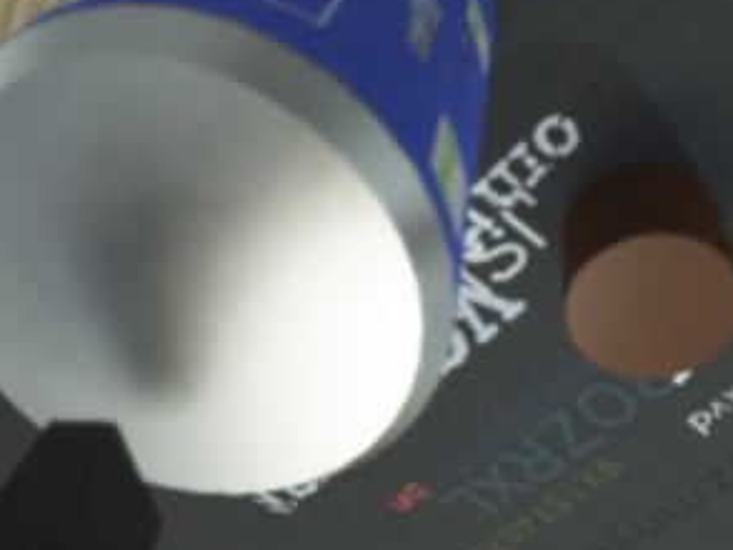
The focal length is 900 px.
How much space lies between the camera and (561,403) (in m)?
0.253

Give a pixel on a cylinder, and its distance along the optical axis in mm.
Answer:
[649, 273], 186 mm

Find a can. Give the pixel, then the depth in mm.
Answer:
(228, 183), 99 mm

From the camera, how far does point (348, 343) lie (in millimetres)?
109

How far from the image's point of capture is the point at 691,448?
0.256 m

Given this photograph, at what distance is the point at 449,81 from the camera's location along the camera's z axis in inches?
4.89
